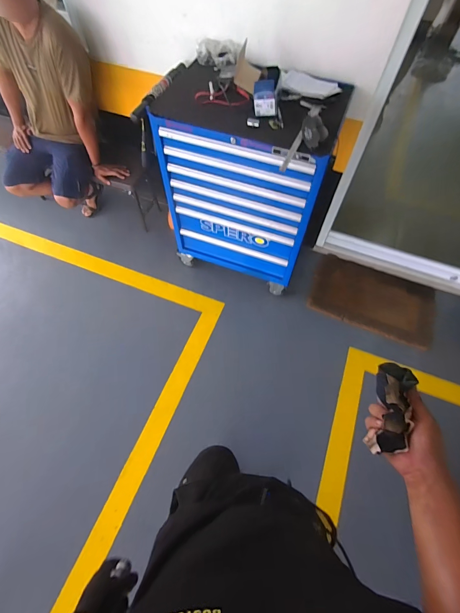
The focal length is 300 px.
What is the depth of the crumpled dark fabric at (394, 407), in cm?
47.2
